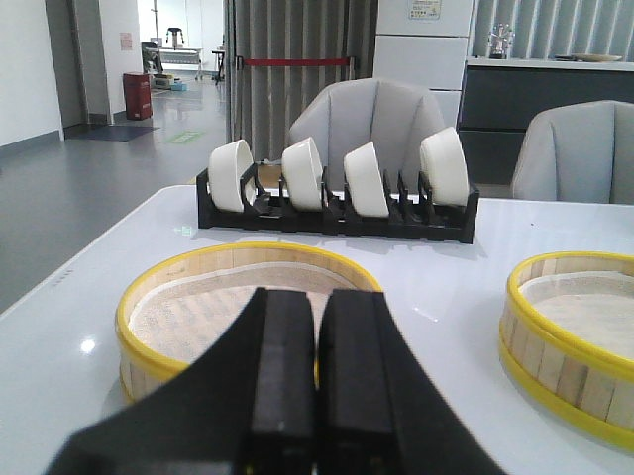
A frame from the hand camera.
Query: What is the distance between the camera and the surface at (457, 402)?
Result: 38.8 cm
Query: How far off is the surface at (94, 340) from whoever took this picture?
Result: 45.3 cm
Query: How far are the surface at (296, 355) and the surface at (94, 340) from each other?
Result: 42.6 cm
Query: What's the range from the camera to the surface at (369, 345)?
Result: 9.3 cm
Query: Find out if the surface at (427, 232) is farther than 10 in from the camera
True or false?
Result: true
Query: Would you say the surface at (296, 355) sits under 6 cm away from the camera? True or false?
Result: false
